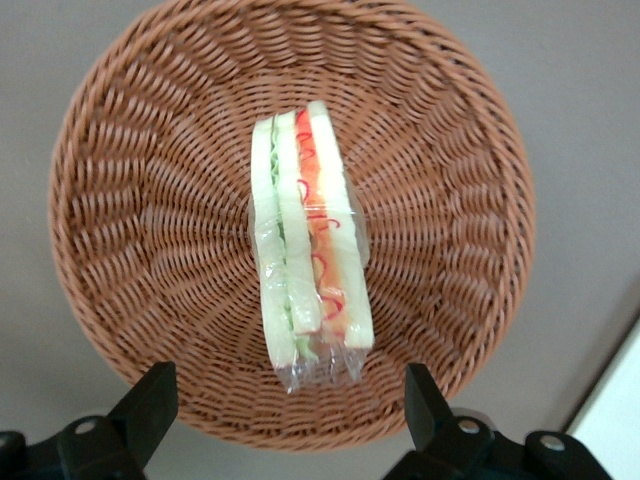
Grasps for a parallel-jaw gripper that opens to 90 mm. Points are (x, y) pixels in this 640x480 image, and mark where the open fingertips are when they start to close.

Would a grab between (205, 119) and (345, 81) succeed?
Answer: No

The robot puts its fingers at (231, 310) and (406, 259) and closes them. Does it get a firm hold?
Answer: Yes

